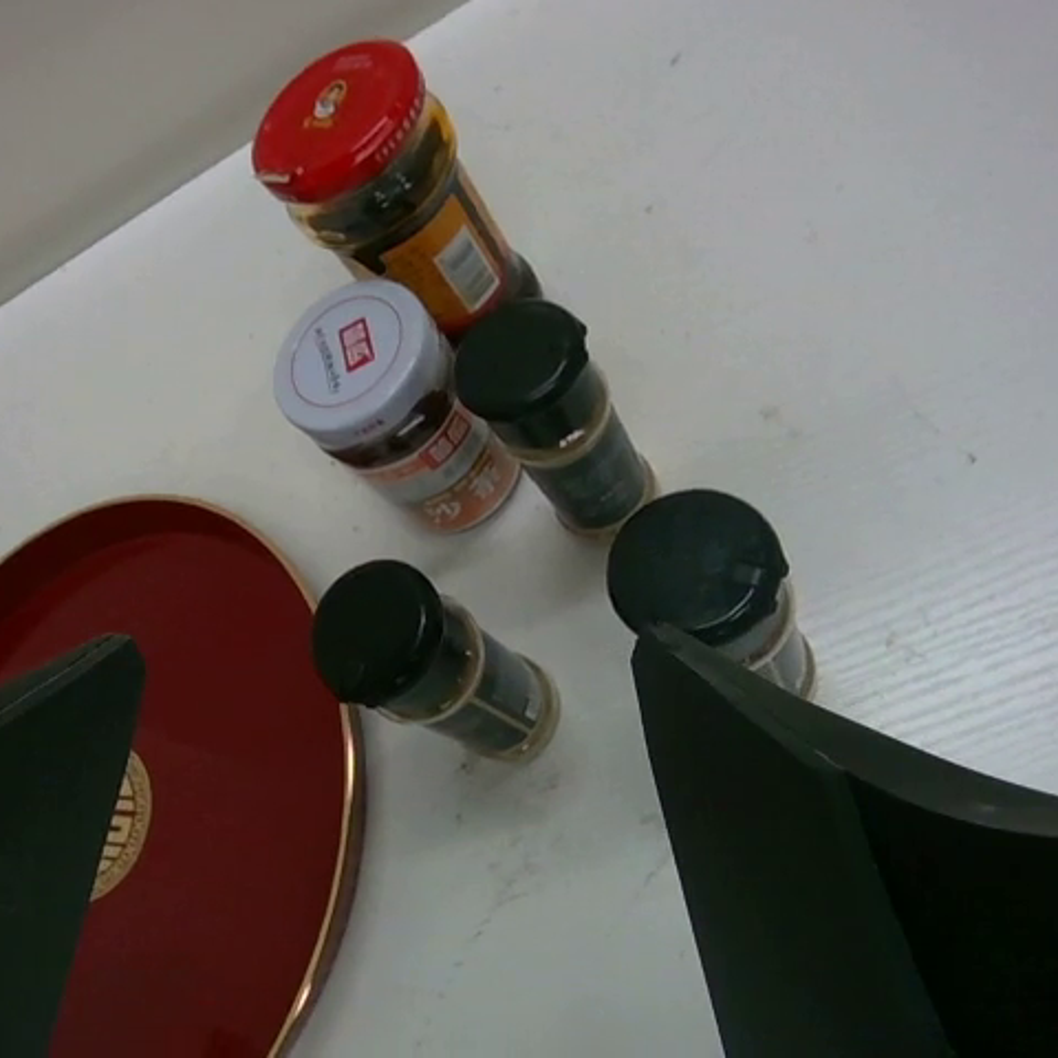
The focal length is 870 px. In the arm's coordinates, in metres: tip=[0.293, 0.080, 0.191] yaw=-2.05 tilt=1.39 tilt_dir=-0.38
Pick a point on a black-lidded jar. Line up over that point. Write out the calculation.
Black-lidded jar: pixel (402, 651)
Going straight down, the gripper lands at: (653, 812)
Error right in the picture ≈ -0.035 m
Error up in the picture ≈ 0.028 m
Picture right, in the arm's axes = (cos(yaw), sin(yaw)) = (cos(-2.05), sin(-2.05)) = (-0.461, -0.887)
Picture up, in the arm's axes = (-sin(yaw), cos(yaw)) = (0.887, -0.461)
Move = error right · picture right + error up · picture up = -0.035 · (-0.461, -0.887) + 0.028 · (0.887, -0.461) = (0.041, 0.018) m
New position = tip + move = (0.293, 0.080) + (0.041, 0.018) = (0.334, 0.098) m
Length of the move = √(0.041² + 0.018²) = 0.045 m
Lined up already (within 0.02 m)? 0.045 ≥ 0.02, so no
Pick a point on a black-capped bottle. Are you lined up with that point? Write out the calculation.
Black-capped bottle: pixel (697, 563)
Going straight down, the gripper lands at: (653, 812)
Error right in the picture ≈ 0.043 m
Error up in the picture ≈ 0.037 m
Picture right, in the arm's axes = (cos(yaw), sin(yaw)) = (cos(-2.05), sin(-2.05)) = (-0.461, -0.887)
Picture up, in the arm's axes = (-sin(yaw), cos(yaw)) = (0.887, -0.461)
Move = error right · picture right + error up · picture up = 0.043 · (-0.461, -0.887) + 0.037 · (0.887, -0.461) = (0.013, -0.055) m
New position = tip + move = (0.293, 0.080) + (0.013, -0.055) = (0.306, 0.025) m
Length of the move = √(0.013² + (-0.055)²) = 0.057 m
Lined up (within 0.02 m)? 0.057 ≥ 0.02, so no
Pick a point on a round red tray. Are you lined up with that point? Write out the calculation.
Round red tray: pixel (221, 898)
Going straight down, the gripper lands at: (653, 812)
Error right in the picture ≈ -0.173 m
Error up in the picture ≈ -0.018 m
Picture right, in the arm's axes = (cos(yaw), sin(yaw)) = (cos(-2.05), sin(-2.05)) = (-0.461, -0.887)
Picture up, in the arm's axes = (-sin(yaw), cos(yaw)) = (0.887, -0.461)
Move = error right · picture right + error up · picture up = -0.173 · (-0.461, -0.887) + (-0.018) · (0.887, -0.461) = (0.064, 0.162) m
New position = tip + move = (0.293, 0.080) + (0.064, 0.162) = (0.357, 0.242) m
Length of the move = √(0.064² + 0.162²) = 0.174 m
Lined up (within 0.02 m)? 0.174 ≥ 0.02, so no
